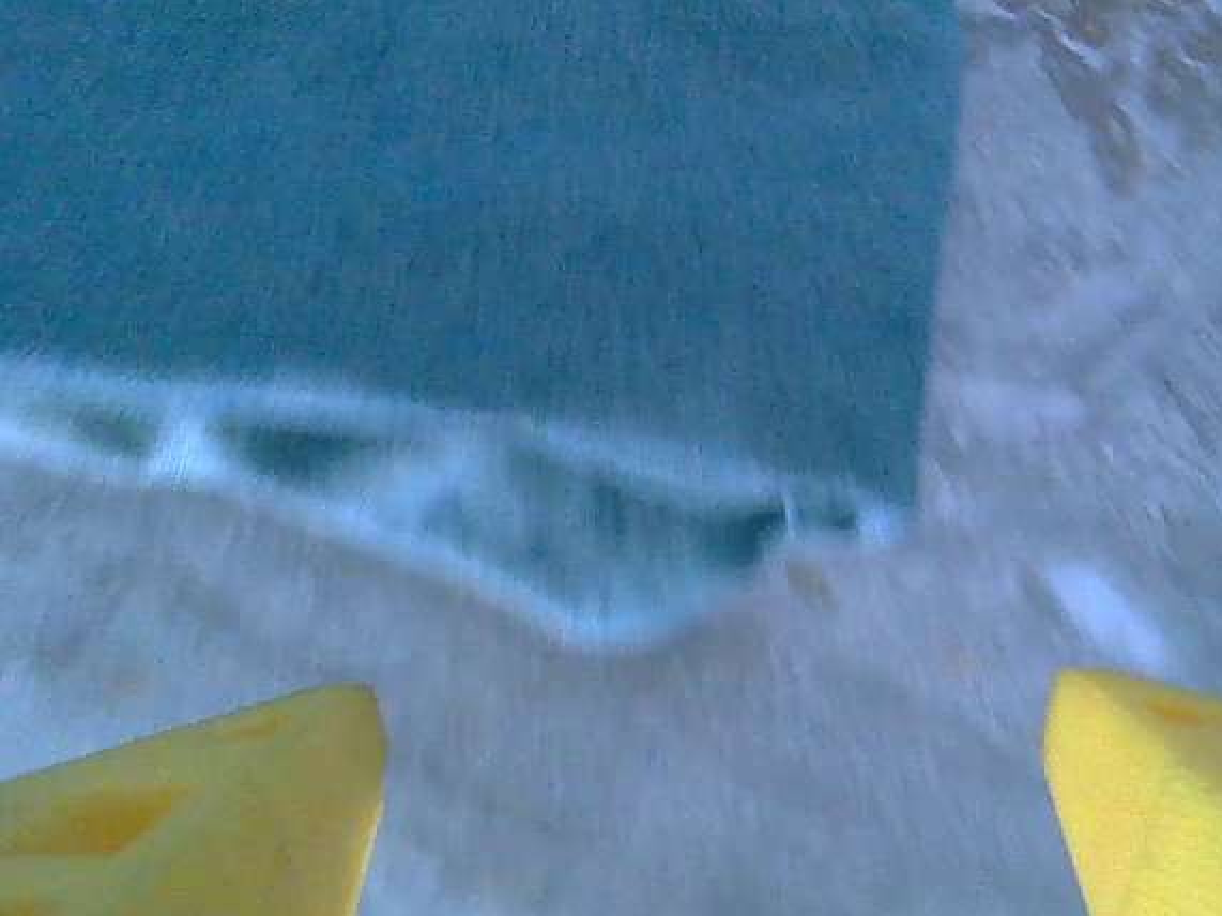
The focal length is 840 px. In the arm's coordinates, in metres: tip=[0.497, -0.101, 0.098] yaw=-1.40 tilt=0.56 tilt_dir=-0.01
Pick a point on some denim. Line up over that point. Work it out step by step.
Denim: at (471, 172)
Going straight down, the gripper lands at: (673, 641)
Error right in the picture ≈ -0.033 m
Error up in the picture ≈ 0.075 m
Picture right, in the arm's axes = (cos(yaw), sin(yaw)) = (cos(-1.40), sin(-1.40)) = (0.170, -0.985)
Picture up, in the arm's axes = (-sin(yaw), cos(yaw)) = (0.985, 0.170)
Move = error right × picture right + error up × picture up = -0.033 × (0.170, -0.985) + 0.075 × (0.985, 0.170) = (0.068, 0.045) m
New position = tip + move = (0.497, -0.101) + (0.068, 0.045) = (0.565, -0.056) m
Length of the move = √(0.068² + 0.045²) = 0.082 m
Lined up already (within 0.02 m)? 0.082 ≥ 0.02, so no
